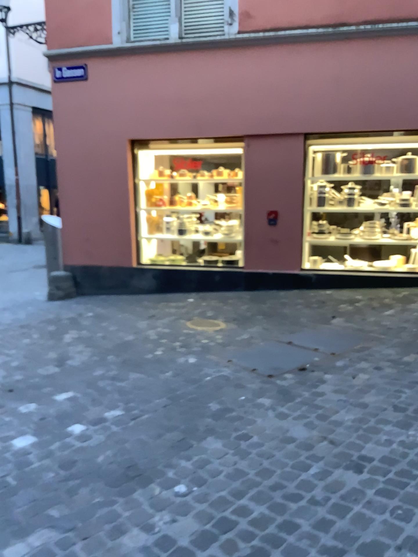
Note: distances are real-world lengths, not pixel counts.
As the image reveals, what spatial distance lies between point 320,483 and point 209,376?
154 centimetres

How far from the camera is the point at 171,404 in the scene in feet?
9.82

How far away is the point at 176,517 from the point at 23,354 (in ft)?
9.47

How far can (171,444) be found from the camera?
2473mm

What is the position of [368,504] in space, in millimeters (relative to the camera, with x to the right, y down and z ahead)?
(636, 926, 1850)

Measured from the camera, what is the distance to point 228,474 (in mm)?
2143

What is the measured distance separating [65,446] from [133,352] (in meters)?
1.64

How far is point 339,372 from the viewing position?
336 cm

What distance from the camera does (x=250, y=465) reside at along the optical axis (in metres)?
2.20

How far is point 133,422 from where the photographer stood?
2.78 meters

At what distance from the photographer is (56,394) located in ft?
10.9

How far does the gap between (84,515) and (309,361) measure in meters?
2.18

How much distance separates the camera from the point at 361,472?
2.06 meters

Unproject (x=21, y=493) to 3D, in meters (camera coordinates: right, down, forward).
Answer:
(-0.85, 1.01, 2.12)

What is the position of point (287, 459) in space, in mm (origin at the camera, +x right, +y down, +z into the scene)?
(380, 895, 2227)

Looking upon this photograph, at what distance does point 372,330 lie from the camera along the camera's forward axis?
14.3 ft
